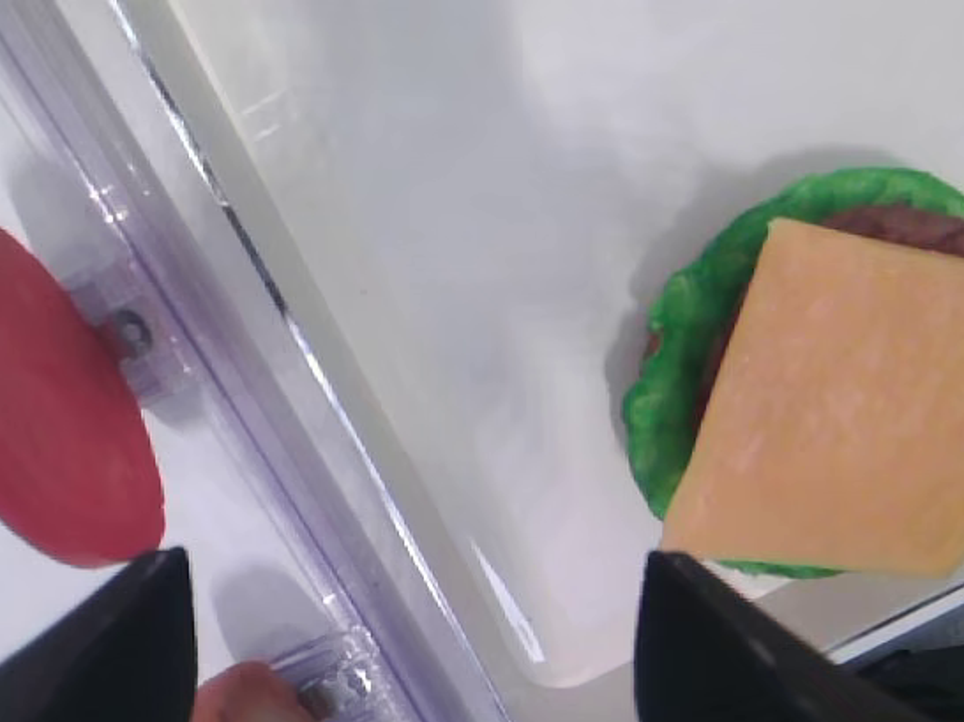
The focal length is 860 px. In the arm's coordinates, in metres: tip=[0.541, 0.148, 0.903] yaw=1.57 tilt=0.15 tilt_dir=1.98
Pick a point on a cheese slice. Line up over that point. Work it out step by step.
Cheese slice: at (835, 451)
Where the gripper would land: (349, 354)
Gap right in the picture ≈ 0.115 m
Gap up in the picture ≈ -0.017 m
Picture right, in the arm's axes = (cos(yaw), sin(yaw)) = (cos(1.57), sin(1.57)) = (0.001, 1.000)
Picture up, in the arm's axes = (-sin(yaw), cos(yaw)) = (-1.000, 0.001)
Move = gap right × picture right + gap up × picture up = 0.115 × (0.001, 1.000) + (-0.017) × (-1.000, 0.001) = (0.017, 0.115) m
Target = tip + move = (0.541, 0.148) + (0.017, 0.115) = (0.558, 0.263) m
Length of the move = √(0.017² + 0.115²) = 0.116 m
Already lined up (within 0.02 m)? 0.116 ≥ 0.02, so no
